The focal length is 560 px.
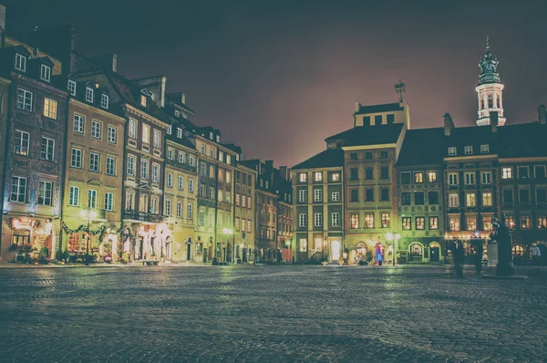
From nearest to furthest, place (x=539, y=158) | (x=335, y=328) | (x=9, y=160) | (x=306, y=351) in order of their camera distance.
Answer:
(x=306, y=351) → (x=335, y=328) → (x=9, y=160) → (x=539, y=158)

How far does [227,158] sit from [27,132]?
1314 inches

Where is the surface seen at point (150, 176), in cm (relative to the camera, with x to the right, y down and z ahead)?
(-1158, -47, 5266)

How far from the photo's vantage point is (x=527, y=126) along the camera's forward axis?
6594 cm

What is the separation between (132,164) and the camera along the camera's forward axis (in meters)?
49.8

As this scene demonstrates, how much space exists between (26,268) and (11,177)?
335 inches

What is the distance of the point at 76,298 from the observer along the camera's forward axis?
1207 cm

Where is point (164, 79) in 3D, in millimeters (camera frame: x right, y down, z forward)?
(-11875, -11080, 60781)

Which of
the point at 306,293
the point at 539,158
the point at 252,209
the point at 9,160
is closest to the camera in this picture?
the point at 306,293

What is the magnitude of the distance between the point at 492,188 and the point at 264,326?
59.3 m

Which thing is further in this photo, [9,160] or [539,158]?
[539,158]

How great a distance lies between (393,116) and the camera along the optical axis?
73.4 metres

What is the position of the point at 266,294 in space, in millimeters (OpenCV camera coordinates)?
(-175, 2874, 14234)

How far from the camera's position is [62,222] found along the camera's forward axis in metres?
40.9

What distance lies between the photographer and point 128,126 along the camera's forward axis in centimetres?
4912

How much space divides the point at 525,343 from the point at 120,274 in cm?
2193

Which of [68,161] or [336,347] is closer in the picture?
[336,347]

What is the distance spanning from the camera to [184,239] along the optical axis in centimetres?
5819

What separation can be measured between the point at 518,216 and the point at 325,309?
5660 centimetres

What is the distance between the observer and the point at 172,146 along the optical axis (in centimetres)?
5694

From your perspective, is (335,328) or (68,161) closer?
(335,328)

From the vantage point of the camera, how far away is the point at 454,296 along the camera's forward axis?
13.6m

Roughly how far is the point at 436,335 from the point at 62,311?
6212 mm
